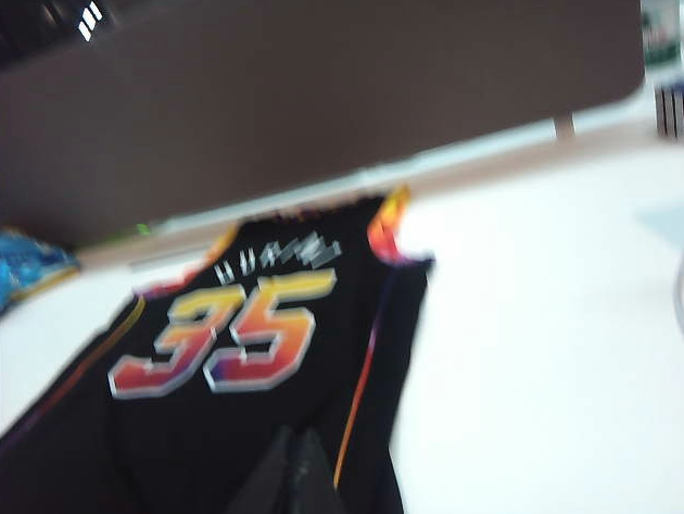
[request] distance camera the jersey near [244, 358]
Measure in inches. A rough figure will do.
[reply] The depth is 19 inches.
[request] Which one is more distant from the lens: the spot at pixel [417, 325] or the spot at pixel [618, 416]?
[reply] The spot at pixel [417, 325] lies farther out.
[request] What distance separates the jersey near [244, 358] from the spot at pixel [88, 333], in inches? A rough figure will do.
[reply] Estimated: 12 inches.
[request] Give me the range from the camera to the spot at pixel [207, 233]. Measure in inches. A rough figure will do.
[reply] It's 33 inches away.
